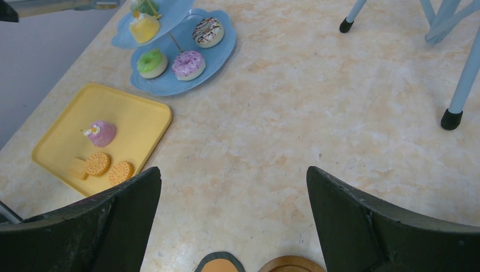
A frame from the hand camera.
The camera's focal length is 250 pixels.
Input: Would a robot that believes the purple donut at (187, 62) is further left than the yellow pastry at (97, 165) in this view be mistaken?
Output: Yes.
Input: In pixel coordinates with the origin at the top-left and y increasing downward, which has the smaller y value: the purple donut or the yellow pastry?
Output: The purple donut.
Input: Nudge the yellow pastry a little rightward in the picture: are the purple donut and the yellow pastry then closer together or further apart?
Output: Closer together.
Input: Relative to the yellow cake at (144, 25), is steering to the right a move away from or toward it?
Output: Away from.
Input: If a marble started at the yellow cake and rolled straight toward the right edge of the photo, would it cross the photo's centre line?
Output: Yes.
